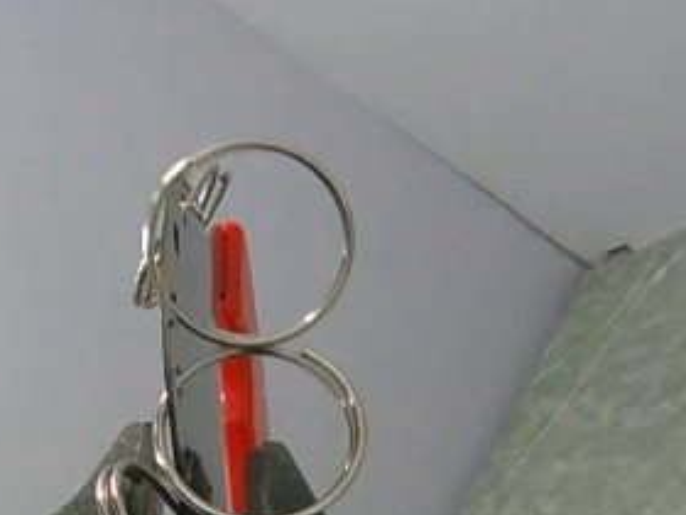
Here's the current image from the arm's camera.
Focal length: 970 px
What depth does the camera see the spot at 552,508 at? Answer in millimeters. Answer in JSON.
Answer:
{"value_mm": 715}
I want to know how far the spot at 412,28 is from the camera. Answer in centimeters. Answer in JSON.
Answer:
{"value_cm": 82.6}
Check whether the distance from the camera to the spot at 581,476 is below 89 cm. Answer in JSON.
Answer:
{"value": true}
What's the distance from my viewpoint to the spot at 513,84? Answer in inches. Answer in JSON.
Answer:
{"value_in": 32.6}
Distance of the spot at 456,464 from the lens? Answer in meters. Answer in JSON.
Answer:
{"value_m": 0.891}
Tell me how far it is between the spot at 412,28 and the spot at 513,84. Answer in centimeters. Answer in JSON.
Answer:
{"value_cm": 9.5}
